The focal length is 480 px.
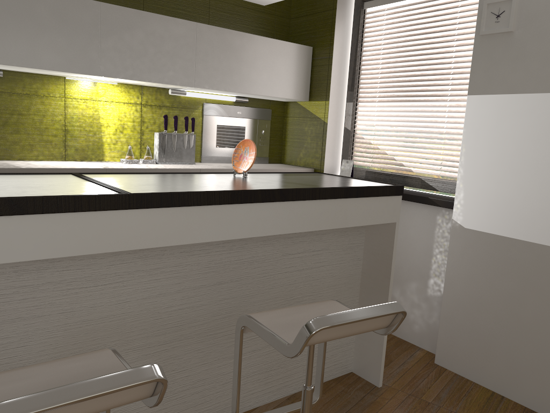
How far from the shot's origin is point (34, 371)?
119 centimetres

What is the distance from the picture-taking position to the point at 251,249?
2207mm

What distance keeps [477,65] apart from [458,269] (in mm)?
1178

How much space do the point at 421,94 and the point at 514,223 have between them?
3.92 ft

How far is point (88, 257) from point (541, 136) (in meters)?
2.22

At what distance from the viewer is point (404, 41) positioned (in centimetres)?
342

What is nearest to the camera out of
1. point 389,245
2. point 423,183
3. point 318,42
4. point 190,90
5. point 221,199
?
point 221,199

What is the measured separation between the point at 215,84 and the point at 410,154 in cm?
148

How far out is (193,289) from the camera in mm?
2051

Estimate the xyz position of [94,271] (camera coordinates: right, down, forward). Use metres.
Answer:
(-0.67, 0.24, 1.77)

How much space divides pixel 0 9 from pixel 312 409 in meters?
2.65

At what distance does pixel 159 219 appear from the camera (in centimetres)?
168

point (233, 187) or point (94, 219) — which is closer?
point (94, 219)

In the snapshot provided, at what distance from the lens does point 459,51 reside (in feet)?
10.1

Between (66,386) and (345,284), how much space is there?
1896 millimetres

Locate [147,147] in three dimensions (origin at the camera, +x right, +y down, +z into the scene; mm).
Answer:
(-907, -418, 3385)

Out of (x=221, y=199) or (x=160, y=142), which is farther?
(x=160, y=142)

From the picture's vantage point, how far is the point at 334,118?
384cm

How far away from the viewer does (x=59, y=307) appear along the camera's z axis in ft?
5.63

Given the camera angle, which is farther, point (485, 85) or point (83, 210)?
point (485, 85)

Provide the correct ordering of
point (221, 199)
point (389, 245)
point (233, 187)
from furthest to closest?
point (389, 245), point (233, 187), point (221, 199)

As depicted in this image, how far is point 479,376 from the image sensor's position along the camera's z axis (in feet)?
9.03

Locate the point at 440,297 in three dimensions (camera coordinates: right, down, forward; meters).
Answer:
(1.06, 0.58, 3.06)
